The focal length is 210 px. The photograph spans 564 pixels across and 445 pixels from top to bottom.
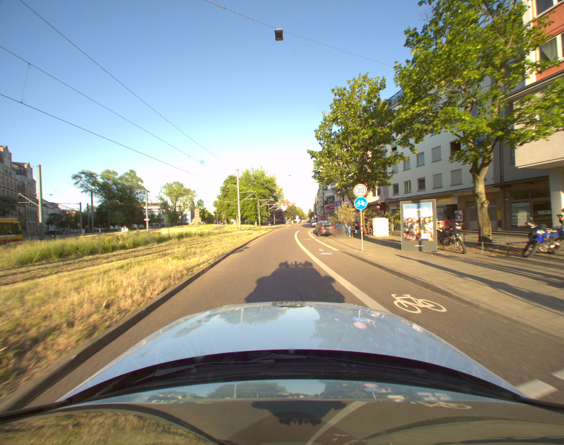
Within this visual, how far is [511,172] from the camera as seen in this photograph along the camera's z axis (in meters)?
17.2

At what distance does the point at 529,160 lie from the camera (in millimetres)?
11310

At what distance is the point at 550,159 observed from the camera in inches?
419

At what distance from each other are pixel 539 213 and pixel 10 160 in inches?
4329

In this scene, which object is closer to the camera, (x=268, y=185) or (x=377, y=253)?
(x=377, y=253)

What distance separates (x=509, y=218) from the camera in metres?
17.5

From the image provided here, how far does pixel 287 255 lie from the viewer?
31.0 feet

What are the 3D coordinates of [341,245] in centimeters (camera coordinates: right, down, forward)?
(342, 147, 1292)

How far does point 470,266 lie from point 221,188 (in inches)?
2508

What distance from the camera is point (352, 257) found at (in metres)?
8.77

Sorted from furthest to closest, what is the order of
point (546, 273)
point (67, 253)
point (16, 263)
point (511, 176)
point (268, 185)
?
point (268, 185) > point (511, 176) > point (67, 253) > point (16, 263) > point (546, 273)

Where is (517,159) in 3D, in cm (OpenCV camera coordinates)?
(1291, -340, 1177)

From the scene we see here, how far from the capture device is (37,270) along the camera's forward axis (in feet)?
24.1

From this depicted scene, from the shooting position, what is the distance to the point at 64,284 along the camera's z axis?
5.12 meters

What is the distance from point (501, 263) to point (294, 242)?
10978 millimetres

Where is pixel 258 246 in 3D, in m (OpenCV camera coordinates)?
(-1.70, 1.57, 13.13)

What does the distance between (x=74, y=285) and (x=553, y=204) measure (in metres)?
21.7

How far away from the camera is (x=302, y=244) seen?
13966 mm

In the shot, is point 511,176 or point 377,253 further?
point 511,176

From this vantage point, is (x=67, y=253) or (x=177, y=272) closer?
(x=177, y=272)

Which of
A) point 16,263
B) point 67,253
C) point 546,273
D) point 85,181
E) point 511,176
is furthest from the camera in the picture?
point 85,181

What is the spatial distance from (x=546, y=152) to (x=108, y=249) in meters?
24.5

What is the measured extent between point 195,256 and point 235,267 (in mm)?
2704
